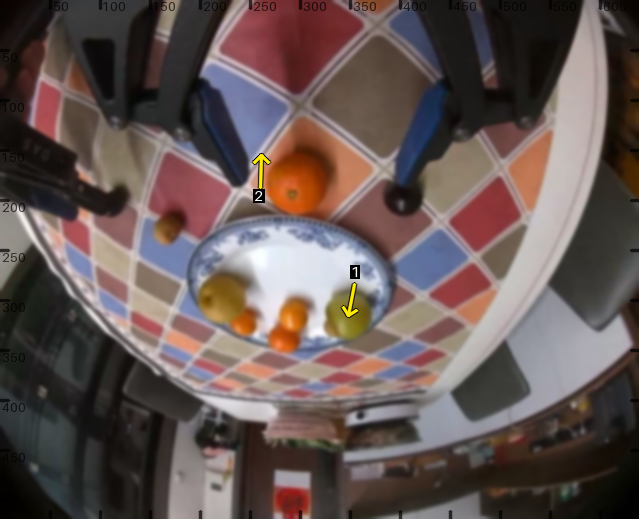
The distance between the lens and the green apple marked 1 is 9 in.
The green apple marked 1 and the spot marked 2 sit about 6 in from each other.
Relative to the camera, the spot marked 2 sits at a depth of 6 in.
